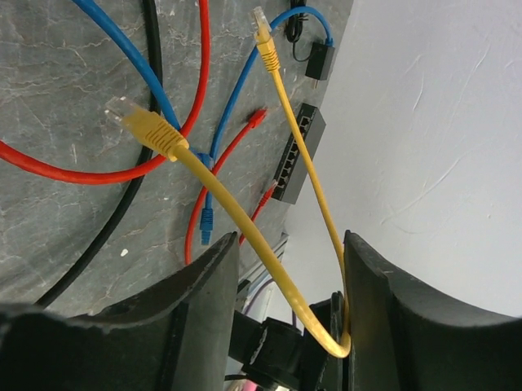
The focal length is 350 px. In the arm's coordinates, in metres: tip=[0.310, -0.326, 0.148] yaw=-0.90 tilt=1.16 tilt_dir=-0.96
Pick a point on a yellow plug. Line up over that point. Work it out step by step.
Yellow plug: at (147, 125)
Spot straight below the gripper: (44, 146)
Error right in the picture ≈ 0.016 m
Error up in the picture ≈ 0.023 m
Picture right, in the arm's axes = (cos(yaw), sin(yaw)) = (cos(-0.90), sin(-0.90)) = (0.622, -0.783)
Picture up, in the arm's axes = (-sin(yaw), cos(yaw)) = (0.783, 0.622)
Move = error right · picture right + error up · picture up = 0.016 · (0.622, -0.783) + 0.023 · (0.783, 0.622) = (0.028, 0.002) m
Target = tip + move = (0.310, -0.326) + (0.028, 0.002) = (0.338, -0.324) m
Distance to move = √(0.028² + 0.002²) = 0.028 m
Lined up before the move (within 0.02 m)? 0.028 ≥ 0.02, so no
